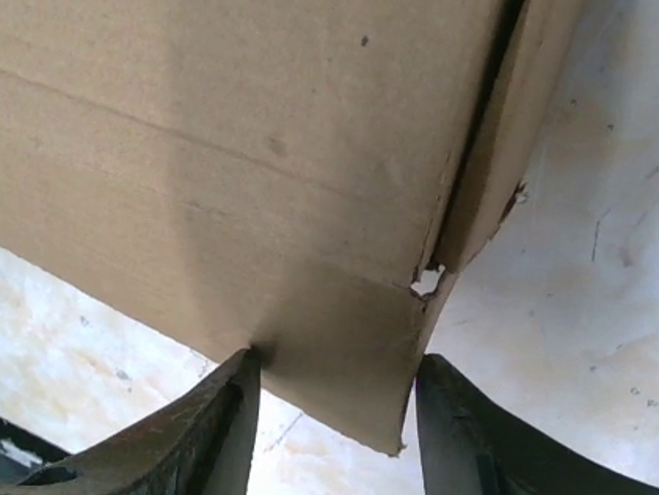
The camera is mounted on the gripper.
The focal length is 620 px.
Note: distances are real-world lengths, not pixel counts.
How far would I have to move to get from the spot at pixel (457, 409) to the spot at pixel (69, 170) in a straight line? Approx. 5 inches.
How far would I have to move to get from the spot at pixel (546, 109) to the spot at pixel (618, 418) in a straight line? Approx. 4 inches.
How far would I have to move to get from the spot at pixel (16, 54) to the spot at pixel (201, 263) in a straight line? Approx. 3 inches.
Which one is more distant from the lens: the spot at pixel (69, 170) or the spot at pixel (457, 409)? The spot at pixel (69, 170).
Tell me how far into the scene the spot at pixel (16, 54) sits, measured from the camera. Approx. 6 inches.
